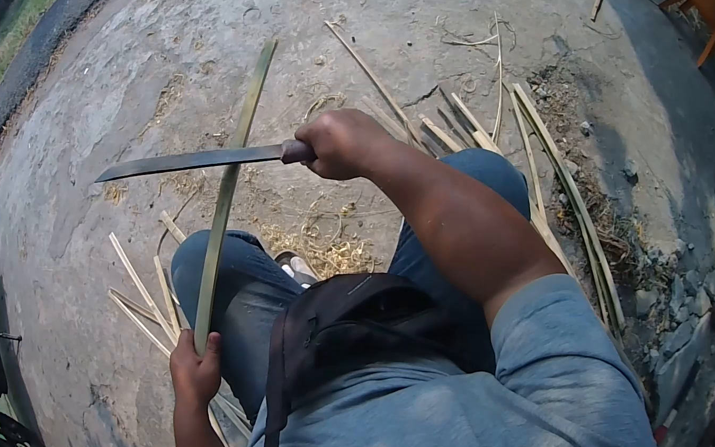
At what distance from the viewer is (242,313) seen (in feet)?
1.384

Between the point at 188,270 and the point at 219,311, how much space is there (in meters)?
0.078

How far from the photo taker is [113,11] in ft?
3.814

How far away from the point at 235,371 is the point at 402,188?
355 mm

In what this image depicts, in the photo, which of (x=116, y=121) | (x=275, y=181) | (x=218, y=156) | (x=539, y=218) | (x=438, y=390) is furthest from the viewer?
(x=116, y=121)

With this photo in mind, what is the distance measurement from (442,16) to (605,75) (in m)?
0.598

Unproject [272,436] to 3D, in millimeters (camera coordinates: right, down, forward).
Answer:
(-69, 187, 232)

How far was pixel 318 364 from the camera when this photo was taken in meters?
0.293

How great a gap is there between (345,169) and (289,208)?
1.601 feet

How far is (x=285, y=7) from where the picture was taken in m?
0.971

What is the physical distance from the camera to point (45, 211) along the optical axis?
899mm

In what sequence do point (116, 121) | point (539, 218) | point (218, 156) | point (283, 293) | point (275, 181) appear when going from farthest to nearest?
point (116, 121)
point (275, 181)
point (539, 218)
point (283, 293)
point (218, 156)

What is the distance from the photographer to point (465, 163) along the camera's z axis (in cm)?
39.2

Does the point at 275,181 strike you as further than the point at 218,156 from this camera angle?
Yes

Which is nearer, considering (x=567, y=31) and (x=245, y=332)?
(x=245, y=332)

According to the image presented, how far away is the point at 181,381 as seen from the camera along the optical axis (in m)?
0.359

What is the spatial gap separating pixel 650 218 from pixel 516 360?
0.916 m

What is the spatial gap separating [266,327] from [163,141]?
808 mm

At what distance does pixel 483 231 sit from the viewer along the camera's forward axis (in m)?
0.304

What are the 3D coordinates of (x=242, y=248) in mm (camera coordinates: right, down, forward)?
(-173, 40, 472)

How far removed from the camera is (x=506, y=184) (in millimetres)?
376

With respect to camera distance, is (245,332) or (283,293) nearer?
(245,332)

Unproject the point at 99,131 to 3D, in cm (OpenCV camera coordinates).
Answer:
(-101.3, -34.8, 94.7)
